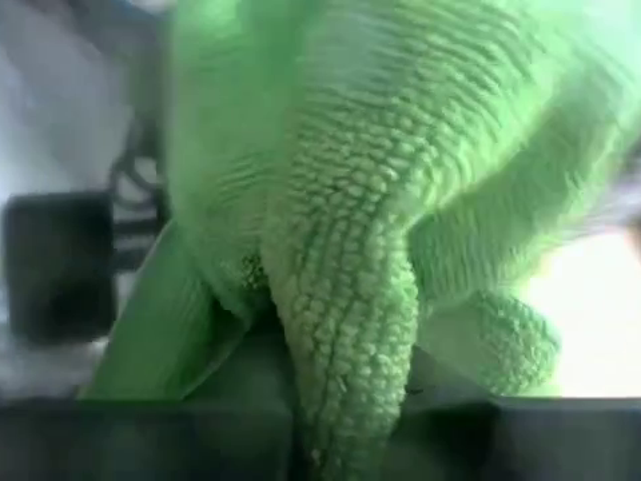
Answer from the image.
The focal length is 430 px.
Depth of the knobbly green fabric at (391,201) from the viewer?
7.0 cm.
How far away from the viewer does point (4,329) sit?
11.7 cm.
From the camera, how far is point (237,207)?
8.2 cm.
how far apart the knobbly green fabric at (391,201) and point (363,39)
2.7 cm.
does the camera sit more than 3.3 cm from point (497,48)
Yes.
